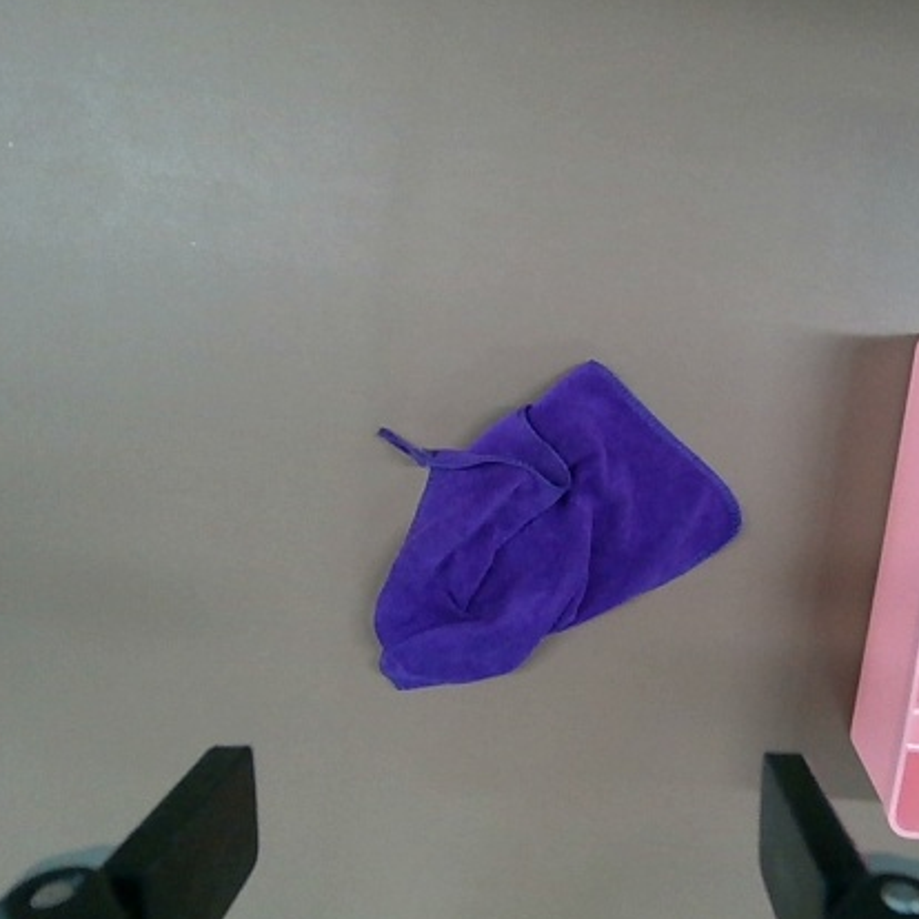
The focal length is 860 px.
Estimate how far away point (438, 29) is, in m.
0.547
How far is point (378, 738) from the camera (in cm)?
61.8
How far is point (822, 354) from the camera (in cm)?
58.5
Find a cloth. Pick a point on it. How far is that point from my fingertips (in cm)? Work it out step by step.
Where the fingertips would meet: at (517, 769), depth: about 16.4 cm
Cloth: at (576, 507), depth: about 58.3 cm
Ahead = object depth - fingertip depth = 58.3 - 16.4 = 41.9 cm
Right of the fingertips: about 1.2 cm
Down from the fingertips: about -2.5 cm
Total distance = sqrt(ahead^2 + right^2 + down^2) = sqrt(41.9^2 + 1.2^2 + (-2.5)^2) = 42.0 cm
